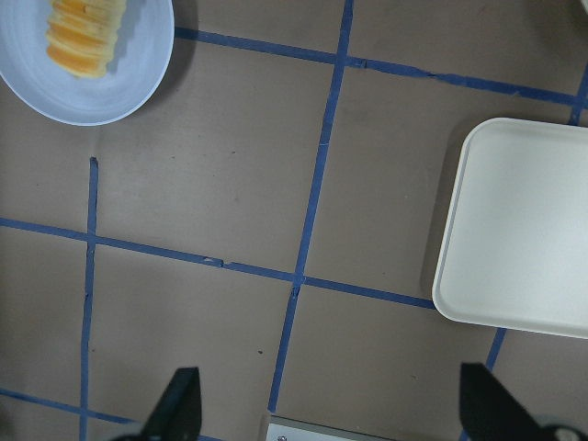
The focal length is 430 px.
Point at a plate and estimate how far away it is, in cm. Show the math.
Position in the image: (513, 262)
Endpoints: (508, 327), (533, 122)
Apparent span = sqrt((533 - 508)**2 + (327 - 122)**2) = 207 px
Physical span ~ 22.2 cm
Distance from the camera = focal length * physical span / apparent span = 430 * 22.2 / 207 = 46.1 cm
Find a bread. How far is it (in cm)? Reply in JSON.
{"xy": [83, 37], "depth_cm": 39.6}
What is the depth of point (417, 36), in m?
0.412
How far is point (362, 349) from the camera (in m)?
0.503
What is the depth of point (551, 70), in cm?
41.0
